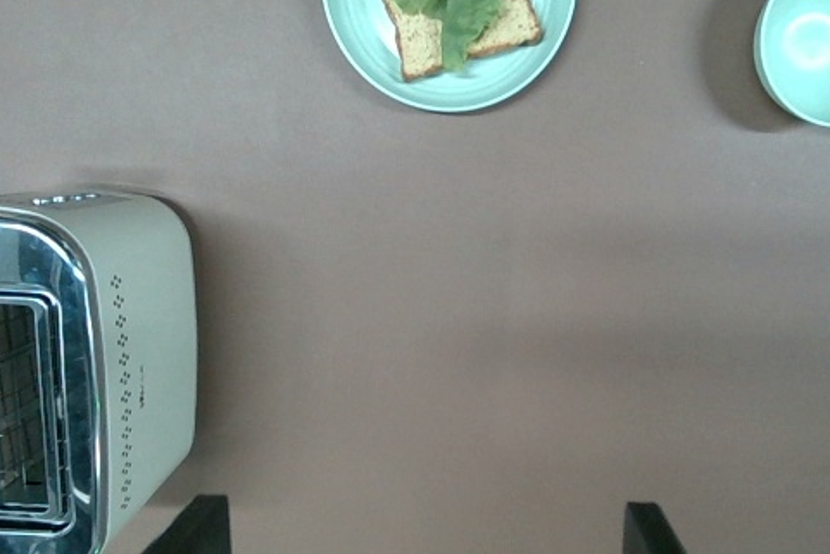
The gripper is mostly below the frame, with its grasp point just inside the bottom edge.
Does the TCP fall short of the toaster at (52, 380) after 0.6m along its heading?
no

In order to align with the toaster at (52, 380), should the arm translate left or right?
left

